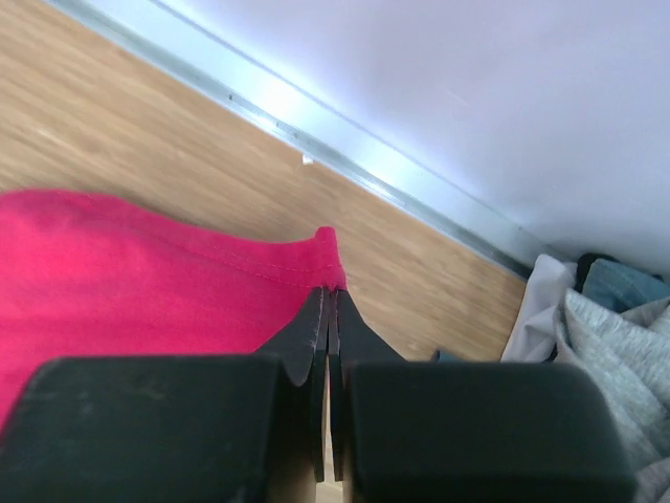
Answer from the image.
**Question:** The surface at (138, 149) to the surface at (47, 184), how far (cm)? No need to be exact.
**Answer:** 4 centimetres

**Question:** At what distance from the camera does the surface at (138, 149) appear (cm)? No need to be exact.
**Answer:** 20 centimetres

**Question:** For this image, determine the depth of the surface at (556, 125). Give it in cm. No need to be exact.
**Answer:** 17 centimetres

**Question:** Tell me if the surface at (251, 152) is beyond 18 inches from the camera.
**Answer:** no

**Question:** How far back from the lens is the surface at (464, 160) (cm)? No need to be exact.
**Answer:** 23 centimetres

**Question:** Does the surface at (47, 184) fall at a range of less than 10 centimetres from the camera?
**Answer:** no

